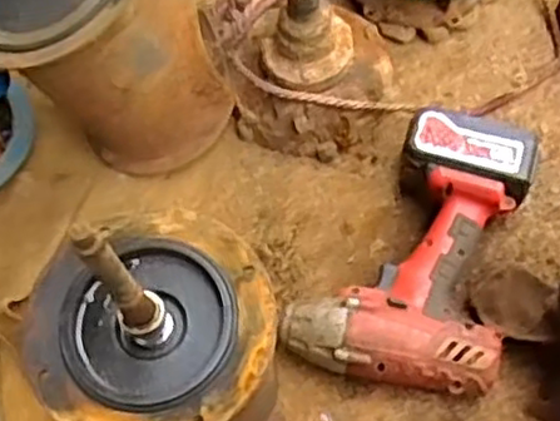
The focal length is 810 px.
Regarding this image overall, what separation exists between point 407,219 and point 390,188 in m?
0.036

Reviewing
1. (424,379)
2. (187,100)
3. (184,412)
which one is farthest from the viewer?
(187,100)

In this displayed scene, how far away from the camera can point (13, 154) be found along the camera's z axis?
72.9 cm

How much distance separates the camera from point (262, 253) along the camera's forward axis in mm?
714

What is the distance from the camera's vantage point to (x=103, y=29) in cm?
55.7

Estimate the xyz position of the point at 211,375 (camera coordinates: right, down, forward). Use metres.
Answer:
(-0.040, 0.096, 0.473)

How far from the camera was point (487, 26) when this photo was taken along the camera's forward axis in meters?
0.794

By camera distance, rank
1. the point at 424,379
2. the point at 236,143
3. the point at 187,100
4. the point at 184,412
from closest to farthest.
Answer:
the point at 184,412 < the point at 424,379 < the point at 187,100 < the point at 236,143

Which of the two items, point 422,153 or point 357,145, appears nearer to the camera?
point 422,153

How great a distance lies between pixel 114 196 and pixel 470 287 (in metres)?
0.323

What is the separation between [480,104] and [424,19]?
10.1 centimetres

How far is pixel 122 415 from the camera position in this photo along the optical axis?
0.467m

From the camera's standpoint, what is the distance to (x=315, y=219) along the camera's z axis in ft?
2.356

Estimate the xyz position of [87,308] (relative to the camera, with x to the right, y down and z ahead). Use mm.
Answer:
(-117, 60, 496)

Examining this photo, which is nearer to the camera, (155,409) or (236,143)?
(155,409)

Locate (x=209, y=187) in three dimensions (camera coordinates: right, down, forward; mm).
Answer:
(-63, -21, 734)

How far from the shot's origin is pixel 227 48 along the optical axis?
72.8cm

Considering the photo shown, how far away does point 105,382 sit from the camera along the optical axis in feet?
1.562

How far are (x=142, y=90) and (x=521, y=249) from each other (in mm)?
346

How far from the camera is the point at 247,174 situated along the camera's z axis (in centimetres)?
74.5

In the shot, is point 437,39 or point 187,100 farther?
point 437,39

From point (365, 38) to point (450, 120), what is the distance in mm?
134

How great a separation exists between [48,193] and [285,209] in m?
0.210
